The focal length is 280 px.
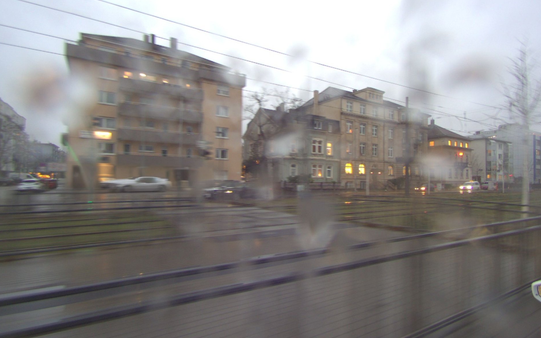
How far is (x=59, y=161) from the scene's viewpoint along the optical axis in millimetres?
30791

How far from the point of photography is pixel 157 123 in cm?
3494

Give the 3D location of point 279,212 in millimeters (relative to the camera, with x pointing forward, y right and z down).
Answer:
(11962, 414, 1780)

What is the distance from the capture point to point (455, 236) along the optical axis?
680cm

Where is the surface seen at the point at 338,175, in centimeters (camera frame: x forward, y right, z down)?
(5073, 1220, 118)

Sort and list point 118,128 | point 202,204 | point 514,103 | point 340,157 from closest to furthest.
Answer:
point 514,103 → point 202,204 → point 118,128 → point 340,157

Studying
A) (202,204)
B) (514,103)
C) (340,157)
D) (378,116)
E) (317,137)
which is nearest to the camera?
(514,103)

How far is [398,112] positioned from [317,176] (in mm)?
26385

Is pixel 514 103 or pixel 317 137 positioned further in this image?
pixel 317 137

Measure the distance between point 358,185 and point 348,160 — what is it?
17.2 ft

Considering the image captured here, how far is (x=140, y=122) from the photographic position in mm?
34077

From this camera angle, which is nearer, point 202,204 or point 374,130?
point 202,204

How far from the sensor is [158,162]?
3487 centimetres

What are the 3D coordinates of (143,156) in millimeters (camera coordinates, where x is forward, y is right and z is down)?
(32681, -14562, -1423)

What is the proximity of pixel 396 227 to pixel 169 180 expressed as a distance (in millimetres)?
32144

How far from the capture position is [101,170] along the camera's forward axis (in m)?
35.3

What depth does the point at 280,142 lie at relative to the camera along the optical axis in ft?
146

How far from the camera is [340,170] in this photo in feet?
168

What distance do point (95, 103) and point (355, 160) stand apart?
41.9 metres

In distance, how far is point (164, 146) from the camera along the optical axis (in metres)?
35.5

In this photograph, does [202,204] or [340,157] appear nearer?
[202,204]

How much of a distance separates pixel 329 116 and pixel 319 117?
715 cm

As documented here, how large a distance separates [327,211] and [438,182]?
5825 cm
